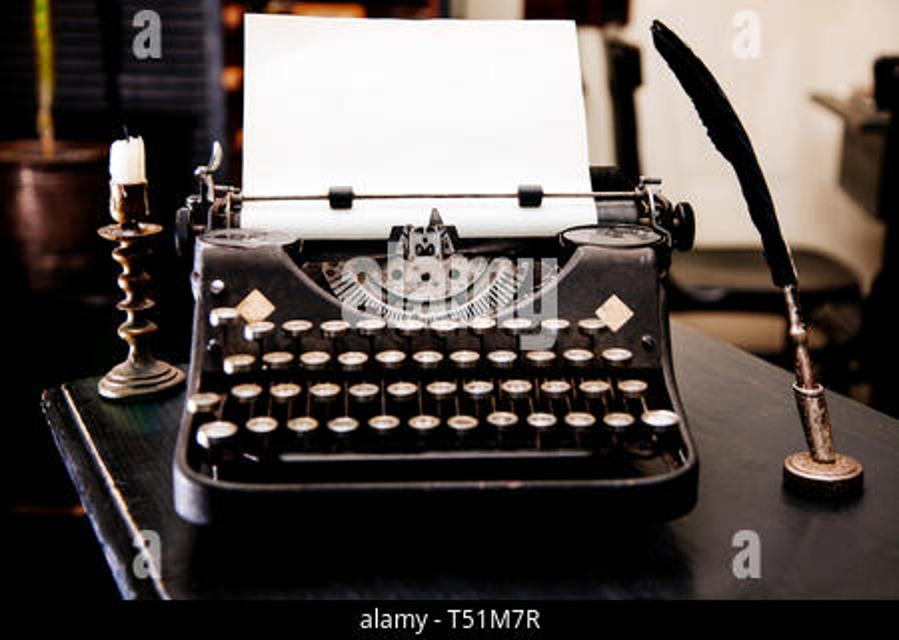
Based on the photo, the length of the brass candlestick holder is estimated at fifteen centimetres.
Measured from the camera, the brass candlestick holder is one hundred three centimetres away.
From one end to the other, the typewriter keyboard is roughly twenty-nine centimetres.
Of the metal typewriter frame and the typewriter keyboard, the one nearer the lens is the metal typewriter frame.
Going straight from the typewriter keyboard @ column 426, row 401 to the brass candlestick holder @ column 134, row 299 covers twenty-four centimetres.
